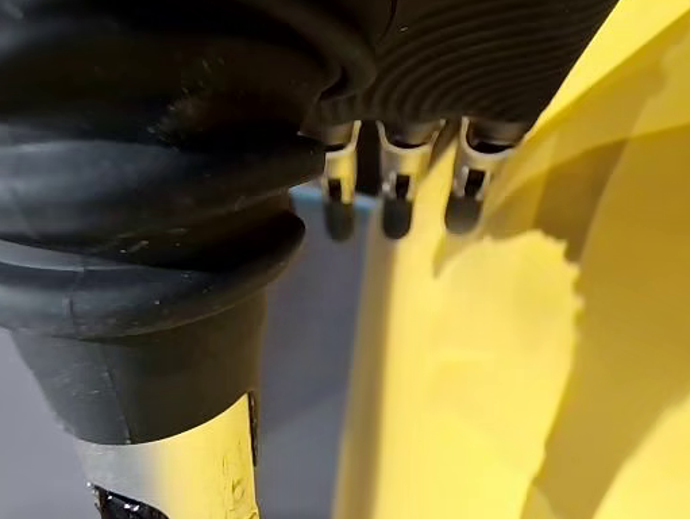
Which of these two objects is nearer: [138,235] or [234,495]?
[138,235]

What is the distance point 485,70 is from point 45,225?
77mm

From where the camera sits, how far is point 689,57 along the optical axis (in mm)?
171

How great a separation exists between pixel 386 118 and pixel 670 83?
0.158 m

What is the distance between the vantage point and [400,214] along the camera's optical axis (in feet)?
0.578

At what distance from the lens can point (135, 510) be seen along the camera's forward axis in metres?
0.079

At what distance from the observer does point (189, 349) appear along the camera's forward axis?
6.8 cm

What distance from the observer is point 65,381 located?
0.066 m

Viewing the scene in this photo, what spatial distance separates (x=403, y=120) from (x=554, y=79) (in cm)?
3.2

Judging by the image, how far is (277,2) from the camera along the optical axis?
0.049 meters

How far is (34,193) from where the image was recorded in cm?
4.8

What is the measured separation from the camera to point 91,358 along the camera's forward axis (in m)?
0.064

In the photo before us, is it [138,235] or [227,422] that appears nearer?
[138,235]

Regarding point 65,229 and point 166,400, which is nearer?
point 65,229

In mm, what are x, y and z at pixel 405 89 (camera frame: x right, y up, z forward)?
(12, 34, 83)

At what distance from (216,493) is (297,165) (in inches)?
2.78

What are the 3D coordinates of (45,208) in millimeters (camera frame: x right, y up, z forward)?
(-35, 6, 49)

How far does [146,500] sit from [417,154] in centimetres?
12.7

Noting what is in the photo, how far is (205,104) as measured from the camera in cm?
5.2

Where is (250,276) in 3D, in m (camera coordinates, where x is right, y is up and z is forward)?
(-0.015, -0.003, 0.066)

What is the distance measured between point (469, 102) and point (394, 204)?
8.3 centimetres
